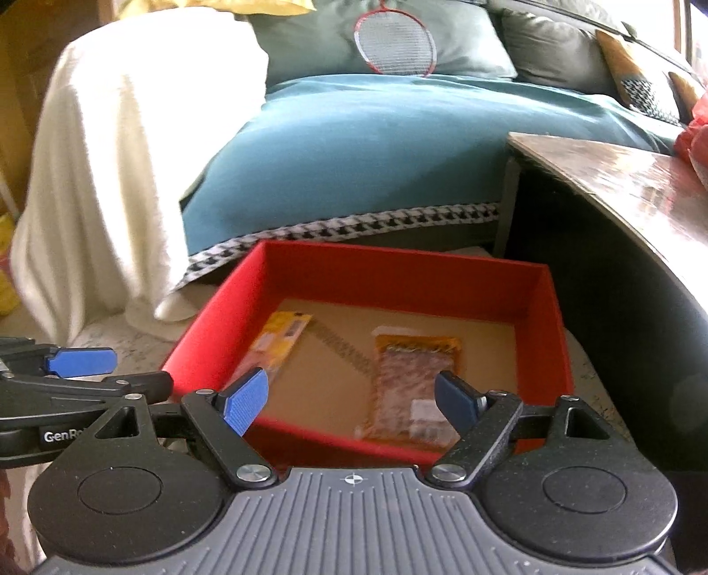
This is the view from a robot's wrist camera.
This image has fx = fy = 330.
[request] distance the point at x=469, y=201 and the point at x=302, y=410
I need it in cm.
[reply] about 28.0cm
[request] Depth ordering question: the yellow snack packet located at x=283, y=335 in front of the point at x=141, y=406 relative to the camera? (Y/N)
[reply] N
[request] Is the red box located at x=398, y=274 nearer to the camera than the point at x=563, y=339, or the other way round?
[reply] the point at x=563, y=339
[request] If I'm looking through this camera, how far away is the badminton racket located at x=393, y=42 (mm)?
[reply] about 627mm
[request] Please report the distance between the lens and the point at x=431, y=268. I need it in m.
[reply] about 0.290m
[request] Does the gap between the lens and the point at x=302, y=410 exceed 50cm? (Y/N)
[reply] N
